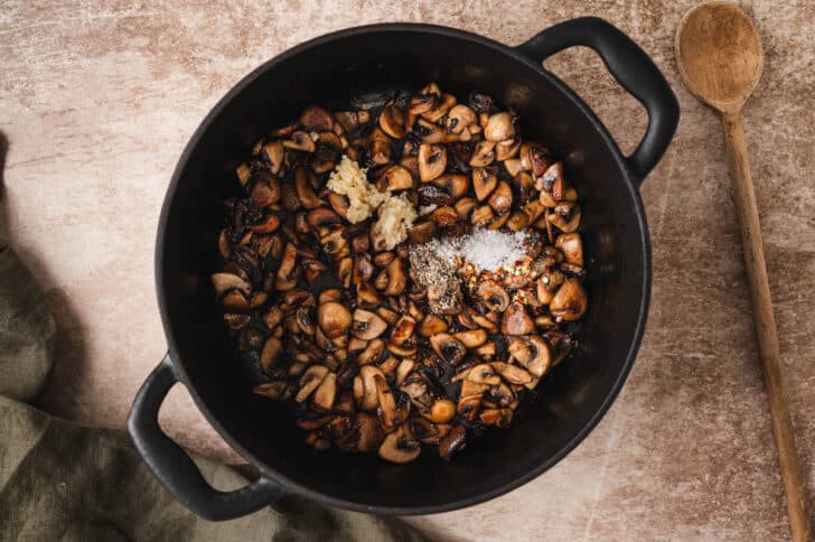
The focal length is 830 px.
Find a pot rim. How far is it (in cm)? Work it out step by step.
Pixel: (353, 503)
Opposite edges: (296, 46), (511, 489)
Size in the image = sqrt((511 - 296)^2 + (489 - 46)^2) = 492 px
True size: about 25.9 cm
Distance from the camera = focal length * true size / size in the image = 830 * 25.9 / 492 = 43.7 cm
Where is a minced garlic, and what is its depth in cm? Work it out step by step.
Pixel: (355, 189)
Opposite edges: (339, 162), (371, 214)
Size in the image = sqrt((371 - 339)^2 + (214 - 162)^2) = 61 px
True size: about 3.6 cm
Distance from the camera = focal length * true size / size in the image = 830 * 3.6 / 61 = 49.0 cm
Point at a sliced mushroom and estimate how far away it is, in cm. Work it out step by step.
Pixel: (287, 269)
Opposite edges: (283, 290), (292, 243)
Size in the image = sqrt((292 - 283)^2 + (290 - 243)^2) = 48 px
True size: about 2.9 cm
Distance from the camera = focal length * true size / size in the image = 830 * 2.9 / 48 = 50.1 cm
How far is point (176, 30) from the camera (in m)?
0.514
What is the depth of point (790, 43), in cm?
51.7
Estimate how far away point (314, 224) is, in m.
0.499
